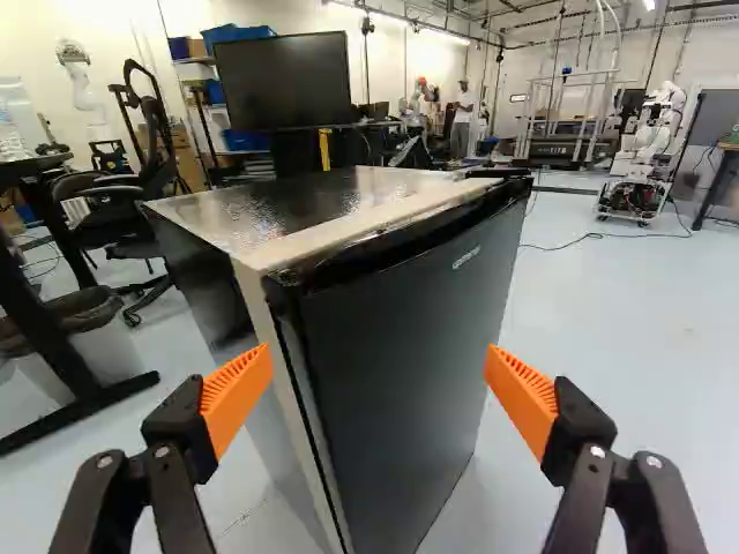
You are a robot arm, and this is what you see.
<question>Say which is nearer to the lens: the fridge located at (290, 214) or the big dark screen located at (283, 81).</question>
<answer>the fridge</answer>
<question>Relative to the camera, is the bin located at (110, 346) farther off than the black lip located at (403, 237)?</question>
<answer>yes</answer>
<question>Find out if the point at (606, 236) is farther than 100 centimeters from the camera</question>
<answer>yes</answer>
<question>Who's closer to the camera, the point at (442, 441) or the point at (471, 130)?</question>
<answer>the point at (442, 441)</answer>
